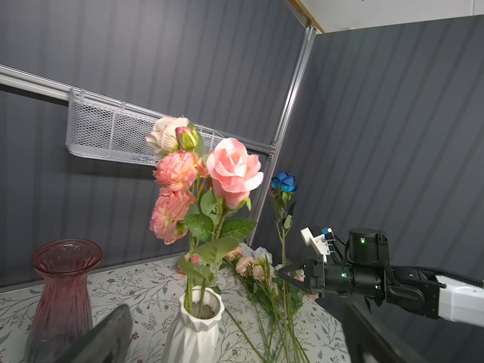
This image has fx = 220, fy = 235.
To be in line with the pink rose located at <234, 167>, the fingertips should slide 1 millimetre left.
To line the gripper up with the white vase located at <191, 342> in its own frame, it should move 65 millimetres left and 231 millimetres down.
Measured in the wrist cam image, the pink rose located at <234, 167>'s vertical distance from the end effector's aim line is 20 millimetres up.
